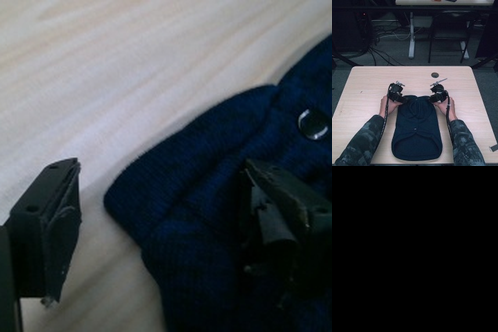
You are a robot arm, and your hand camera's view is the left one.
To grasp the small dark button seen at (316, 125), what opening width is needed (centimetres)? Reply in plain English. 1.1 cm
How far away does the knit seen at (201, 201) sit from the point where this was shot (centimetres)? Reply in plain English. 9.2 cm, roughly.
